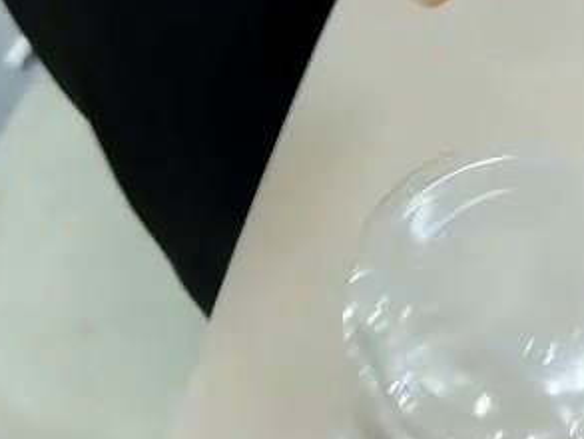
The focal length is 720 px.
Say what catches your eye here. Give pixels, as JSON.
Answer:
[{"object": "cup", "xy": [523, 368]}]

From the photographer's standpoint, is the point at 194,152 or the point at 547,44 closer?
the point at 547,44

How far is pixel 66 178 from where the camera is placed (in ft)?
5.245

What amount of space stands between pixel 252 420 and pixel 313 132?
0.114 meters

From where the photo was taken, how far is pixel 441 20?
30.2cm

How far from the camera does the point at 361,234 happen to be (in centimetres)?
24.2

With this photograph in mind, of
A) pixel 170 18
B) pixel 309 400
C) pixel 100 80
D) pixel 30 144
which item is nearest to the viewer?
pixel 309 400

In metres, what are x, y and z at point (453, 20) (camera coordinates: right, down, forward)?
(0.067, -0.087, 0.301)

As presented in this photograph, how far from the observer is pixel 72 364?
131.3cm

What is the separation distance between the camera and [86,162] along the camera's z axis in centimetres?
161.3

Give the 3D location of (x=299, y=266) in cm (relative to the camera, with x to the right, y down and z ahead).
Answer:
(0.2, 1.5, 23.8)

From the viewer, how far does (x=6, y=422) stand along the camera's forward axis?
126.7 centimetres

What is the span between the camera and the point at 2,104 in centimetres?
181.4

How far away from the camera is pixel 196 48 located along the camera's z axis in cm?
50.3

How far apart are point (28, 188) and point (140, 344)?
536mm

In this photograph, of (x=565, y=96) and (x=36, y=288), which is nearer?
(x=565, y=96)

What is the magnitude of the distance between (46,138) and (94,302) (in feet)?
1.687

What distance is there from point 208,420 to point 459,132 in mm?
136
